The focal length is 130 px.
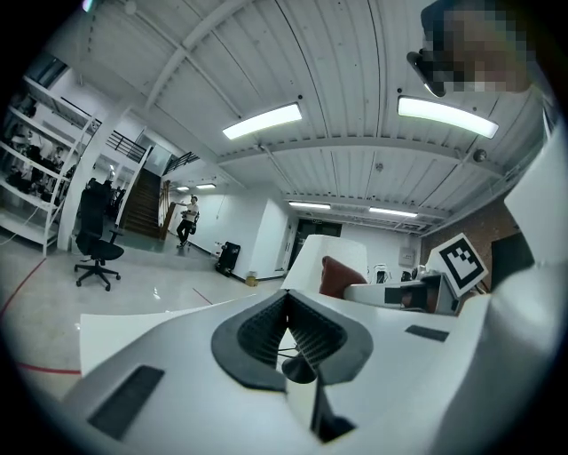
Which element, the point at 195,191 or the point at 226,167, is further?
the point at 195,191

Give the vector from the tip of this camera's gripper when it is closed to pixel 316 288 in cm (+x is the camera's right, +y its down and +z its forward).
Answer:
(5.0, 6.0, 11.4)

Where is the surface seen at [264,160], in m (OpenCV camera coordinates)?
(-0.450, -1.445, 2.782)

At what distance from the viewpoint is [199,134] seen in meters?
2.246

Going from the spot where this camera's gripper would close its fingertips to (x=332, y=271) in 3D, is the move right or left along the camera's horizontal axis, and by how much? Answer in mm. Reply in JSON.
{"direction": "right", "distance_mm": 63}

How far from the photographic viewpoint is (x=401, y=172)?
1.947 metres

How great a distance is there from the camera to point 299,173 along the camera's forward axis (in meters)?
3.013

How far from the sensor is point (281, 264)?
4657 mm

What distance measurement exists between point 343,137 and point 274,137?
1.146 metres

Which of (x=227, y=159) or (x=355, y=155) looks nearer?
(x=355, y=155)

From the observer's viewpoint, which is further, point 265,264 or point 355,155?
point 265,264

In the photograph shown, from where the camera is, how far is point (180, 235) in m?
3.525

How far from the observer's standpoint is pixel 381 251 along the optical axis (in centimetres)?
393.9

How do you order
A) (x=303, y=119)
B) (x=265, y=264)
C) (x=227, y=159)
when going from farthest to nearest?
(x=265, y=264), (x=227, y=159), (x=303, y=119)

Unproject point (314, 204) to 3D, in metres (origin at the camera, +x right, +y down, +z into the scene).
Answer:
(0.796, -0.541, 3.439)

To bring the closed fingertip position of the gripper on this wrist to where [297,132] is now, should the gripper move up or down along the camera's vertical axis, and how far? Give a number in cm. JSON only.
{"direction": "up", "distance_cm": 155.2}

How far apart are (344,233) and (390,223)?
5.189ft

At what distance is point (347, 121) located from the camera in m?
1.460

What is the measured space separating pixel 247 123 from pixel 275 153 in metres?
0.862

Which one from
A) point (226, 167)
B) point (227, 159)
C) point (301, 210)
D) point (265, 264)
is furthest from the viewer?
point (301, 210)

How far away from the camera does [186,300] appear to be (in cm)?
156.9

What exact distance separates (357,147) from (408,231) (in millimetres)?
3779

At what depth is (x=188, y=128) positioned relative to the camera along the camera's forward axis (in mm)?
2060

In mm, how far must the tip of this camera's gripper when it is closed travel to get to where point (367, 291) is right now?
99

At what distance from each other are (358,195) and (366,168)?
1107mm

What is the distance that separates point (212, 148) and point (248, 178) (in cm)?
127.1

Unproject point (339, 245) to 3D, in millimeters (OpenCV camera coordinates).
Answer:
(106, 39, 245)
